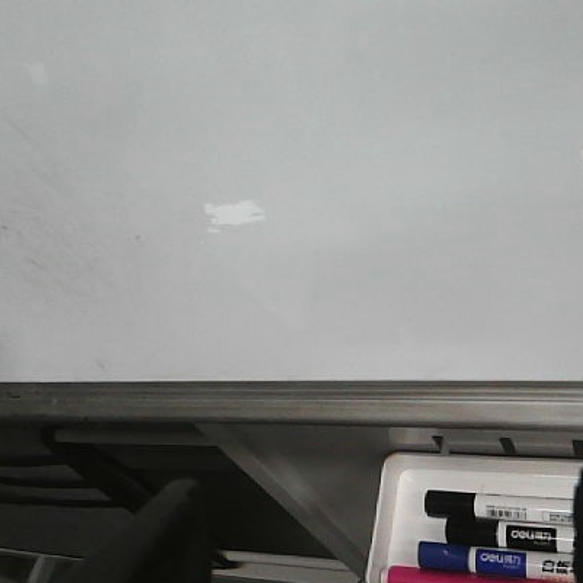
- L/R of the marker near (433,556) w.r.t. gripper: right
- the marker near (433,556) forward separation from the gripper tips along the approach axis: 247 mm
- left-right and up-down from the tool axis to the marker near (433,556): 31 mm to the right, 199 mm down
